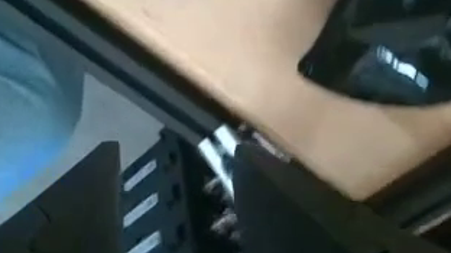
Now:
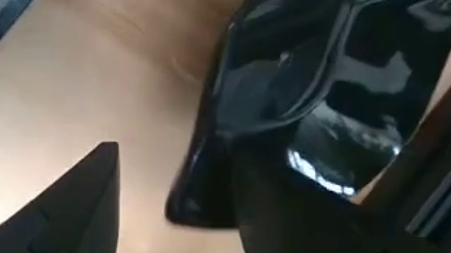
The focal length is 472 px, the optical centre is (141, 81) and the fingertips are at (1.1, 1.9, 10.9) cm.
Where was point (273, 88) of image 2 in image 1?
[394, 13]
